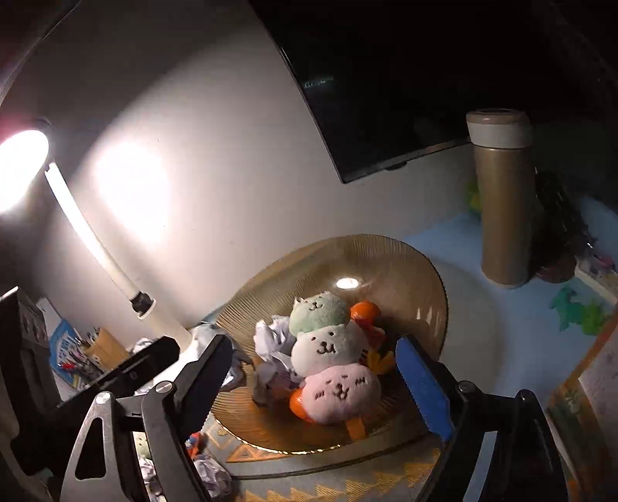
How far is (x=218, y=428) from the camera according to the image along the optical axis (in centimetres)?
24.3

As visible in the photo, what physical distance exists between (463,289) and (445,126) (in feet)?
0.640

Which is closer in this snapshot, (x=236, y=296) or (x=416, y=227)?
(x=236, y=296)

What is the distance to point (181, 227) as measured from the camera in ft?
1.095

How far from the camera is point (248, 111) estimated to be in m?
0.258

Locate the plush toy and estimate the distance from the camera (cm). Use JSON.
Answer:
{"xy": [328, 351], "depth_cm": 18.4}

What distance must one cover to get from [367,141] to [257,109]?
16.7cm

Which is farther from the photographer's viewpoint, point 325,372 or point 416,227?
point 416,227

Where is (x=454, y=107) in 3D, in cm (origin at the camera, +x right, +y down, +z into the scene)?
(14.5, -17.0, 16.5)

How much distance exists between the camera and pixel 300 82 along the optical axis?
0.165 m

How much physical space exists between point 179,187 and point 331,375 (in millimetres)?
325

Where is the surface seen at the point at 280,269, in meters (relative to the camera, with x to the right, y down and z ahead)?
(-0.045, -0.006, 0.340)

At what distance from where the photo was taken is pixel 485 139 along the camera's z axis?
0.490 feet

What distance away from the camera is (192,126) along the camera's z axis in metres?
0.256

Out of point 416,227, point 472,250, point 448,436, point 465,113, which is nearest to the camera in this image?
point 448,436

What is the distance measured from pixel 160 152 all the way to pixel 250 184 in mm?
153

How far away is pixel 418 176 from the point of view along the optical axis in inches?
13.04

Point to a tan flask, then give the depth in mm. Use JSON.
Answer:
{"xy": [502, 201], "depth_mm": 171}

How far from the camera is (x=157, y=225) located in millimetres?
324
